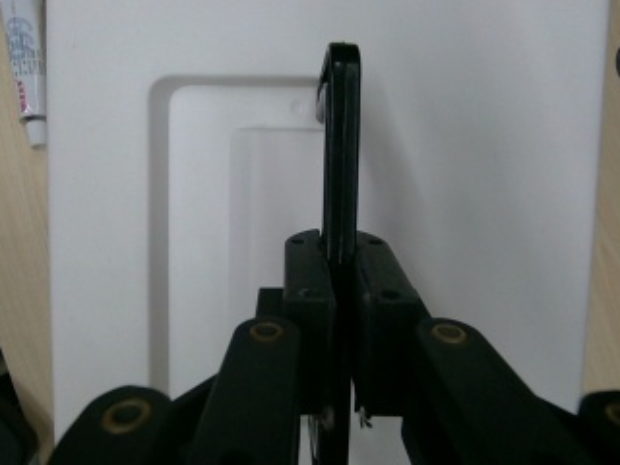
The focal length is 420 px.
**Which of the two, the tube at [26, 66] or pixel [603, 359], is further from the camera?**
pixel [603, 359]

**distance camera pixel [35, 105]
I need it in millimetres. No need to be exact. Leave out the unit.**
264

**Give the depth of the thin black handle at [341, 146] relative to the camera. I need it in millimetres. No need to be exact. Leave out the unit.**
86

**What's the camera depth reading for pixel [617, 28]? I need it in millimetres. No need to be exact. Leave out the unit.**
335

